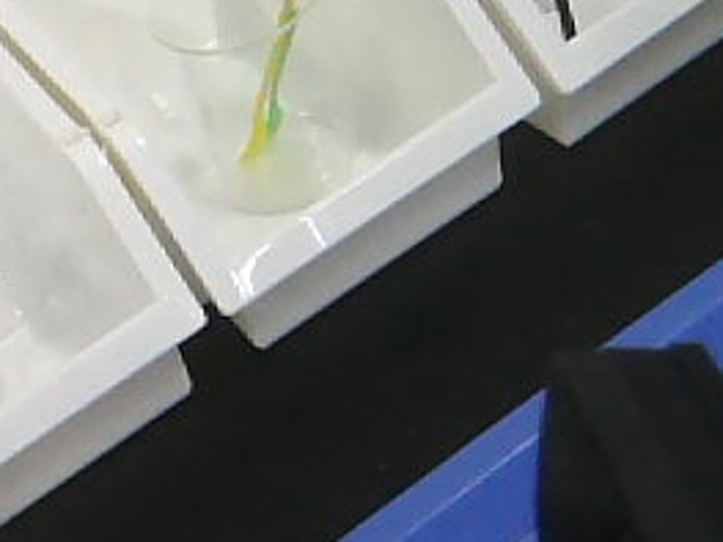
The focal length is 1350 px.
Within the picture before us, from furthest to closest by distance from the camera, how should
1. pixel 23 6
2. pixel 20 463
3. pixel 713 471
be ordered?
pixel 23 6, pixel 20 463, pixel 713 471

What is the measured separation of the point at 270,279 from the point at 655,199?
0.167 metres

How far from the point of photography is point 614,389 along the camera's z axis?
12.2 centimetres

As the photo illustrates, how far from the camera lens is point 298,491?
514 millimetres

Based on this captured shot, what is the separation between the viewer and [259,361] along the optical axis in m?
0.559

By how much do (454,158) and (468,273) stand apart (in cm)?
5.6

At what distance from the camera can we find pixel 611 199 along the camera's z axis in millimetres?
574

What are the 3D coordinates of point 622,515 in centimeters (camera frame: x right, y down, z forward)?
(1.9, 1.8, 10.9)

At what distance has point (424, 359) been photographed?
54.1cm

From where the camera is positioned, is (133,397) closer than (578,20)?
Yes

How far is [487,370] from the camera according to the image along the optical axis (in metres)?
0.530

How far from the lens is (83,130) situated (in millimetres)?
508

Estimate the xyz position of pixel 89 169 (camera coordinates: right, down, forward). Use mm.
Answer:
(-101, -37, 495)

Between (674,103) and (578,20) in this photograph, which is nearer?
(674,103)

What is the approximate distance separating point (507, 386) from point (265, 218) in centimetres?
14.6

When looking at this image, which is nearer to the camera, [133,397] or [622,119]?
[133,397]

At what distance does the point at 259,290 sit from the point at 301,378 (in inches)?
2.20

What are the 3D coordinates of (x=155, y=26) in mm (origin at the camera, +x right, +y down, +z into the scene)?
(-101, -120, 658)

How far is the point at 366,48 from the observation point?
59.3cm

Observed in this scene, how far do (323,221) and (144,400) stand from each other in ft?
0.336

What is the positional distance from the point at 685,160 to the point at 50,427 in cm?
28.0

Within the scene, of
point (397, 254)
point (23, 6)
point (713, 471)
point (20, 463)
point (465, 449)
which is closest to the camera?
point (713, 471)

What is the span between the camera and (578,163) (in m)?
0.592
